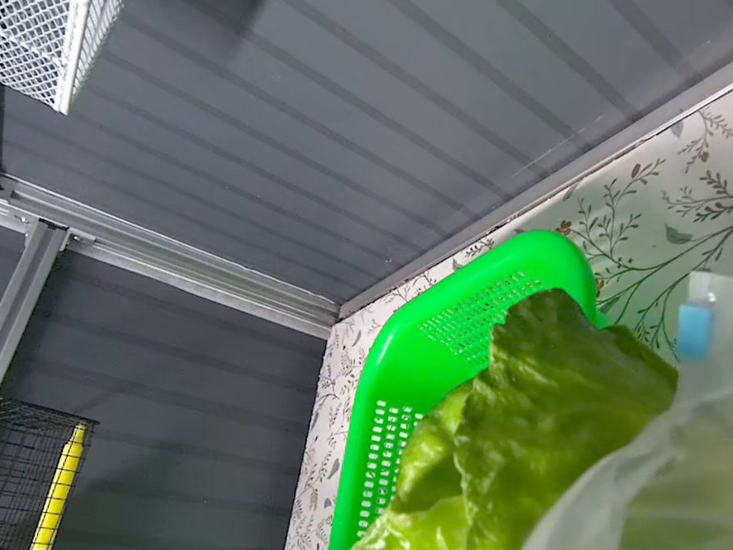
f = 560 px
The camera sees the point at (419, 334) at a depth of 18.4 in.
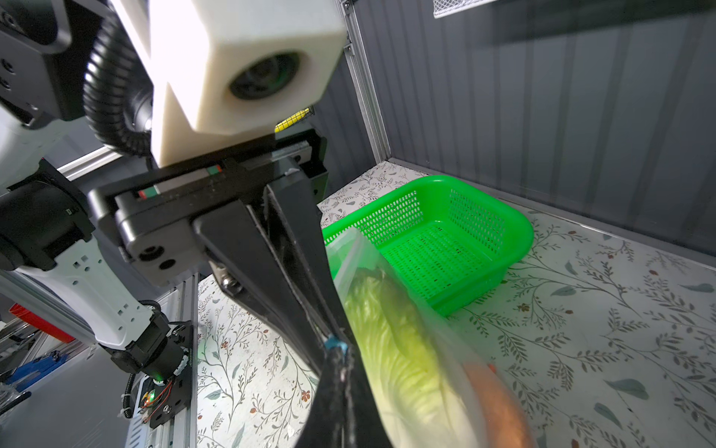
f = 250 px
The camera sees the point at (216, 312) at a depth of 23.9 in.
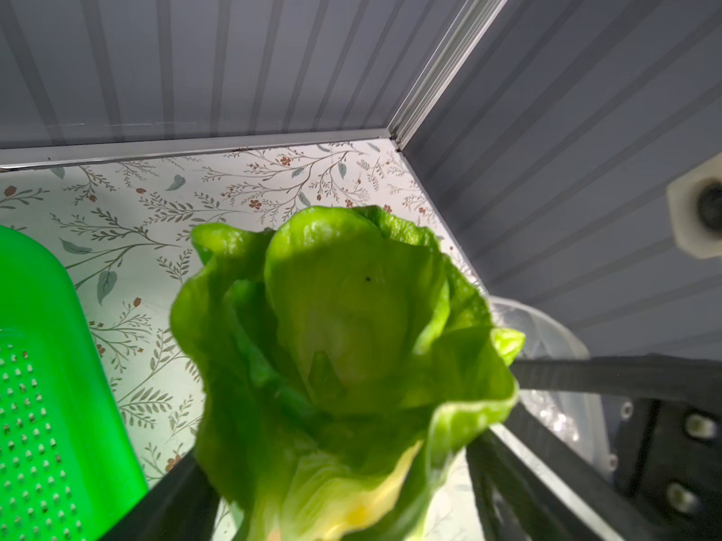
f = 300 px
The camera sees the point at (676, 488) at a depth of 3.9 in.
